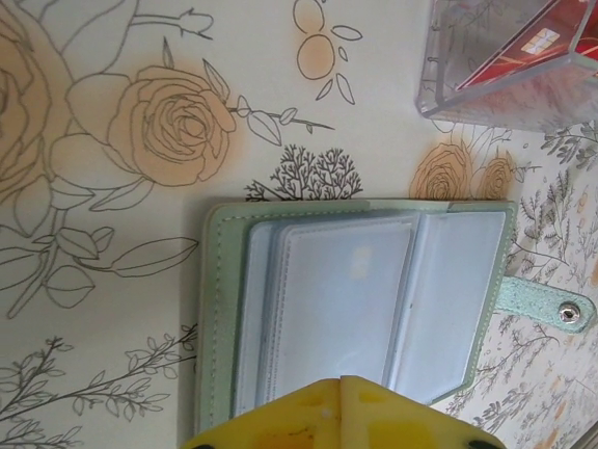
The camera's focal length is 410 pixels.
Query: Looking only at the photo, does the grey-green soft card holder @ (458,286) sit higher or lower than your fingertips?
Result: higher
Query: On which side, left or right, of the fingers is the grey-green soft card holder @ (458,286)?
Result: right
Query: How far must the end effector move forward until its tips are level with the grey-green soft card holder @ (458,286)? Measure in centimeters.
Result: 8.6
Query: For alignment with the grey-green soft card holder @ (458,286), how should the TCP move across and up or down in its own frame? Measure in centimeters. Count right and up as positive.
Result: 5.3, -2.1
